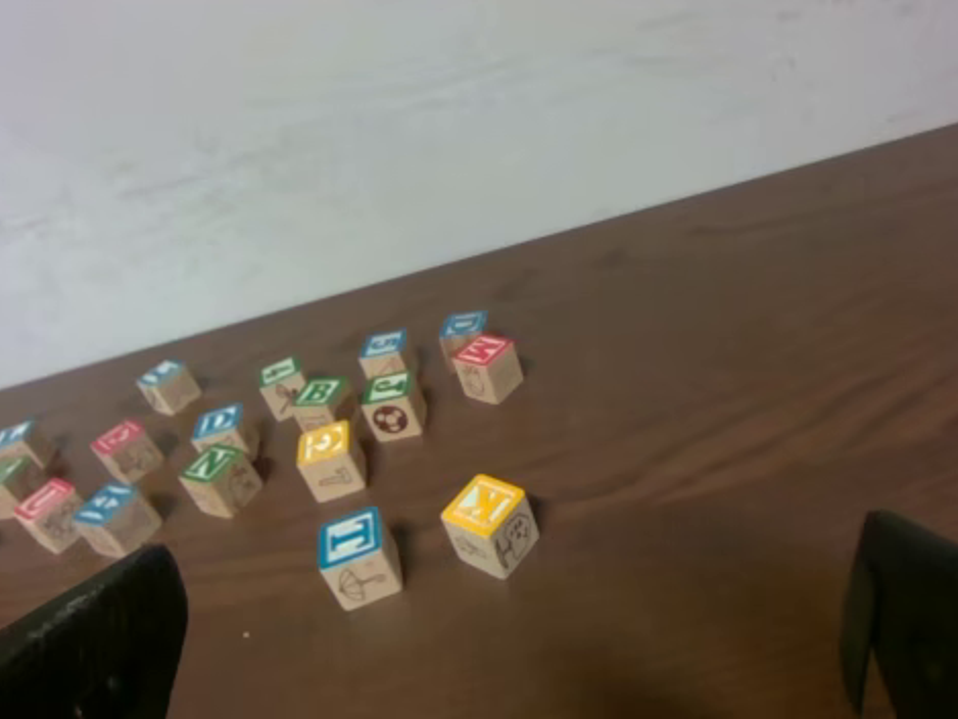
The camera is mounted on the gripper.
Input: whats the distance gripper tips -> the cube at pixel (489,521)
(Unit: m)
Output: ~0.202 m
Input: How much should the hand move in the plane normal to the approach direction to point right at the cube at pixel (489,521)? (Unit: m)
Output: left 0.005 m, then down 0.120 m
